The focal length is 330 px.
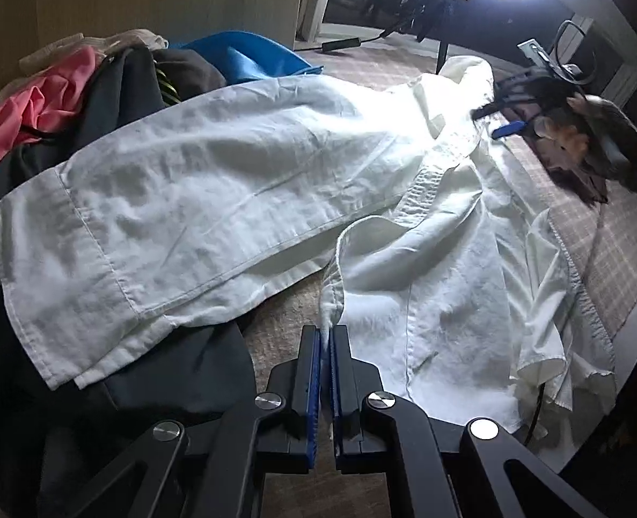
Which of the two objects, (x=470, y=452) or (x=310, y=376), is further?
(x=310, y=376)

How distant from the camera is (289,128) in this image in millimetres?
230

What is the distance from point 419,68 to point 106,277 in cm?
65.2

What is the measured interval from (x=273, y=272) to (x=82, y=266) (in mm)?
124

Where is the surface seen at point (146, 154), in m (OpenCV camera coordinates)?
(-0.096, -0.057, 0.161)

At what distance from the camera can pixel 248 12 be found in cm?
35.0

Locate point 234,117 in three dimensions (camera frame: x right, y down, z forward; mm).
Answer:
(-59, -98, 210)

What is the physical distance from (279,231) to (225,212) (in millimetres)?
44

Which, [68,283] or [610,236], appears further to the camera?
[610,236]

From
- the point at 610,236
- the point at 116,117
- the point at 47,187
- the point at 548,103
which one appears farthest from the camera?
the point at 610,236

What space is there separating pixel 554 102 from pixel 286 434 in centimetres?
38.3

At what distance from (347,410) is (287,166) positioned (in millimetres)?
187

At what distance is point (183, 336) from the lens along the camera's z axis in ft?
0.511

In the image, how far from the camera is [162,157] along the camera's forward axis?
166mm

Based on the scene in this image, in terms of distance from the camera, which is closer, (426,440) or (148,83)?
(426,440)

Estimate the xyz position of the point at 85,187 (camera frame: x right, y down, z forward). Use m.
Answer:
(-0.121, -0.036, 0.139)

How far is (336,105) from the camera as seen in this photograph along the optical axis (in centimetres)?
27.9

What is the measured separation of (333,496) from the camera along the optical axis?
0.616 ft

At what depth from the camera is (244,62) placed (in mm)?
246

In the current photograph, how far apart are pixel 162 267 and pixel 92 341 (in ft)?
0.173

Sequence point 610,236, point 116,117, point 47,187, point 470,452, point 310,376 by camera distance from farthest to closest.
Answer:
point 610,236 → point 116,117 → point 47,187 → point 310,376 → point 470,452

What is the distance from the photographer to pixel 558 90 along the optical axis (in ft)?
0.805

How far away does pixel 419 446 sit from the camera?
2.41 inches
